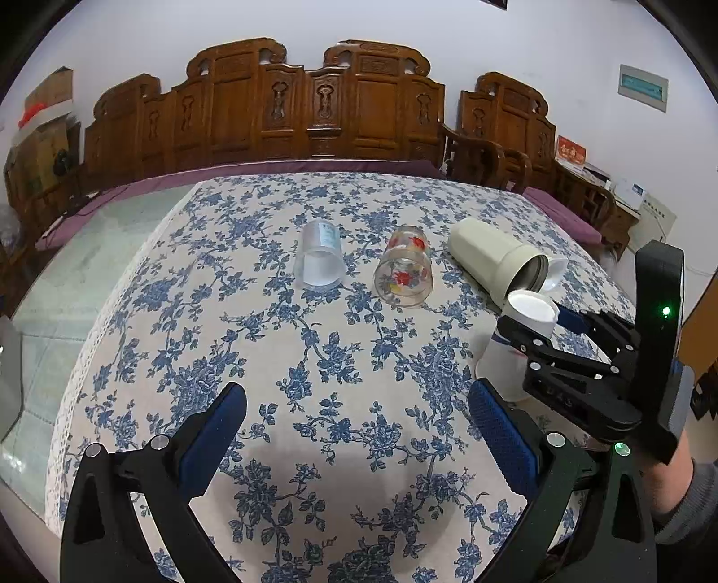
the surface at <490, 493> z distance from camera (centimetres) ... 16.8
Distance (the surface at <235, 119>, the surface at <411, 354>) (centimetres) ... 135.8
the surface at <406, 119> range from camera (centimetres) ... 112.4
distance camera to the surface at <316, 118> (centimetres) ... 107.5
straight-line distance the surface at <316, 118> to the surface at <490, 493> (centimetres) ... 141.2
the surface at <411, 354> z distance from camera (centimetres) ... 26.9
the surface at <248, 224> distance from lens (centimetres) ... 43.3
